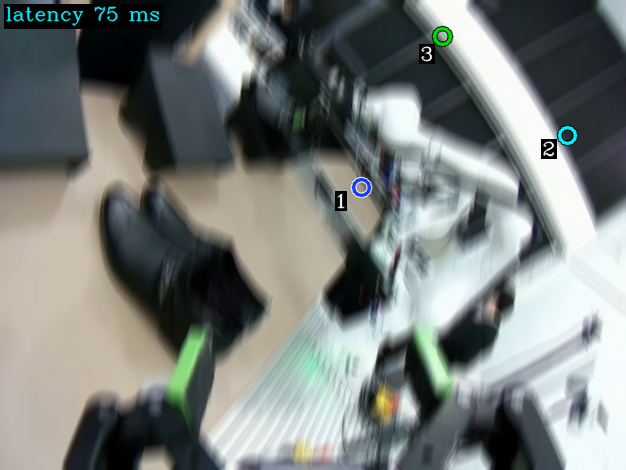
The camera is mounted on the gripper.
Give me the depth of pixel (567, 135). 3.20 m
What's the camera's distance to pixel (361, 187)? 2.71 m
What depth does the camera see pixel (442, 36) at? 3.54 m
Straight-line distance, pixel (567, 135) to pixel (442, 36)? 1.87 m
